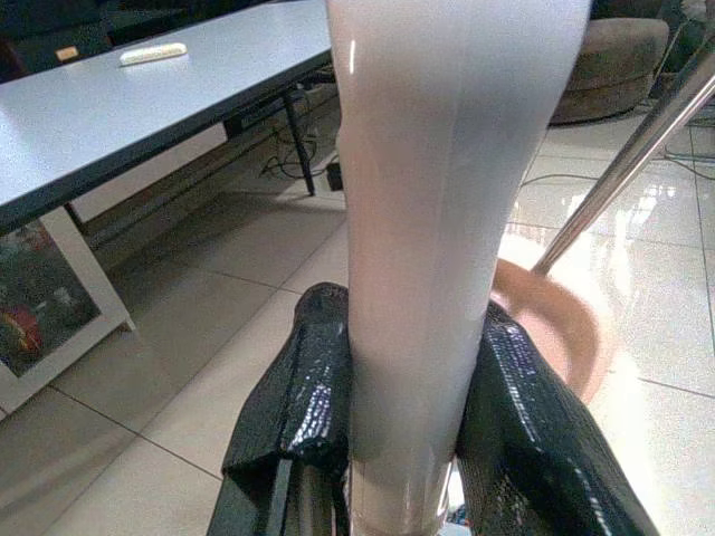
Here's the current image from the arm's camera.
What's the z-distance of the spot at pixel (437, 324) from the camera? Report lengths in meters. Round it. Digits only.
0.06
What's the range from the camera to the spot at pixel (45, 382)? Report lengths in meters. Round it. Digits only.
1.05
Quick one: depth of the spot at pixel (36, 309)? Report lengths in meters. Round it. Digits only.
1.02
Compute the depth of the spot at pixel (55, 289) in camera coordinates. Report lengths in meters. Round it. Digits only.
1.04
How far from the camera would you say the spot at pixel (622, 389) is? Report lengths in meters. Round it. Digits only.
0.87
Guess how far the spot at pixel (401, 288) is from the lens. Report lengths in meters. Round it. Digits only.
0.06
